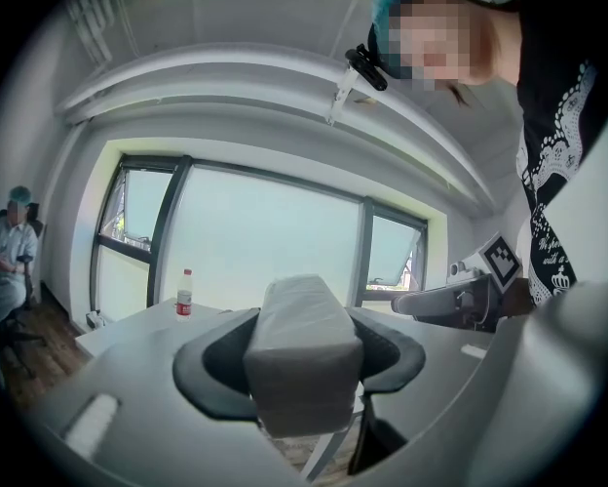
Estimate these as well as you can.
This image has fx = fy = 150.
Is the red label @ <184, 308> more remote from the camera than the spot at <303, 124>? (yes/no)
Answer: no
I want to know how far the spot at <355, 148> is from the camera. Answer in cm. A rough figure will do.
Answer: The spot at <355, 148> sits about 99 centimeters away.
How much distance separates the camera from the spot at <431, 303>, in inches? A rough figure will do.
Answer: About 6 inches.
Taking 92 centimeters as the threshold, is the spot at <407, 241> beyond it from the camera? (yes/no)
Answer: yes
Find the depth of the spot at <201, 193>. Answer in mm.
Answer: The spot at <201, 193> sits about 1051 millimeters away.
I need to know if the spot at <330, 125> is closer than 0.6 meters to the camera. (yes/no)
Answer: no
